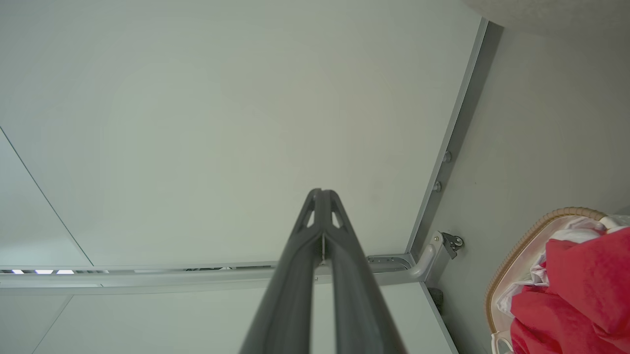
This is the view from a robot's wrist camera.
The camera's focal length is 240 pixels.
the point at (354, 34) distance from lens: 52 centimetres
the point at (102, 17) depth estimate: 46 centimetres
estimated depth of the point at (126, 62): 50 centimetres
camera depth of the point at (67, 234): 72 centimetres
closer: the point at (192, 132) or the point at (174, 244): the point at (192, 132)
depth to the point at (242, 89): 56 centimetres
